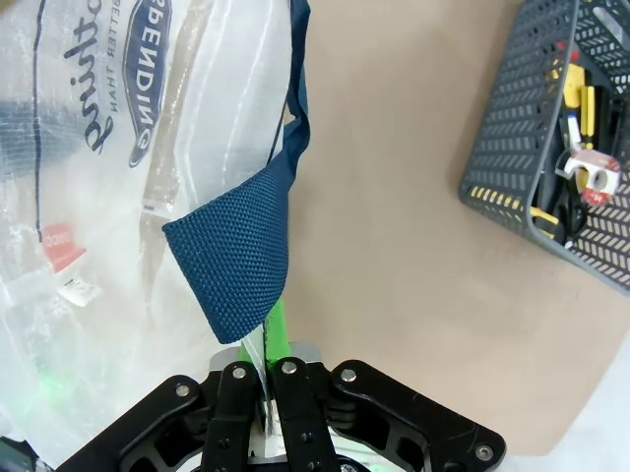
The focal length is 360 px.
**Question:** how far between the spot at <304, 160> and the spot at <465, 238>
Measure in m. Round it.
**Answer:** 0.20m

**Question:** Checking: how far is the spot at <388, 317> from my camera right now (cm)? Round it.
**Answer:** 39cm

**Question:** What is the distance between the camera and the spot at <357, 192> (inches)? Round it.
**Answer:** 14in

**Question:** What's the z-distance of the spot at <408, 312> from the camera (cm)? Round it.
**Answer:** 39cm

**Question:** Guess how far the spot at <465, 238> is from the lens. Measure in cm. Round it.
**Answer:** 38cm

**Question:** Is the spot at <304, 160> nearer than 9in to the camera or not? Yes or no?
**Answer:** no

